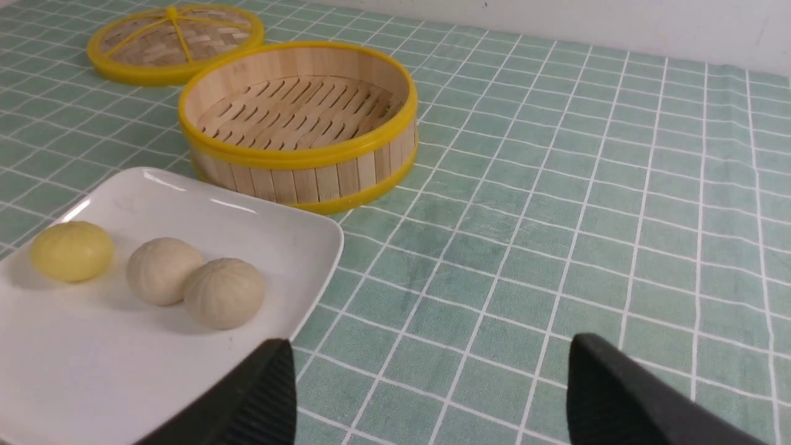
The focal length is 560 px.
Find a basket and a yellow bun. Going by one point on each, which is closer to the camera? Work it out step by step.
Basket: at (298, 110), depth ≈ 59.0 cm
Yellow bun: at (72, 249), depth ≈ 41.1 cm
Compare the depths: 41.1 < 59.0
Closer to the camera: yellow bun
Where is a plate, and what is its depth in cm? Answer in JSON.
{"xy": [111, 360], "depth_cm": 37.9}
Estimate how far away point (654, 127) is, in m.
0.61
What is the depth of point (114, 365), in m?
0.38
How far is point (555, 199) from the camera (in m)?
0.52
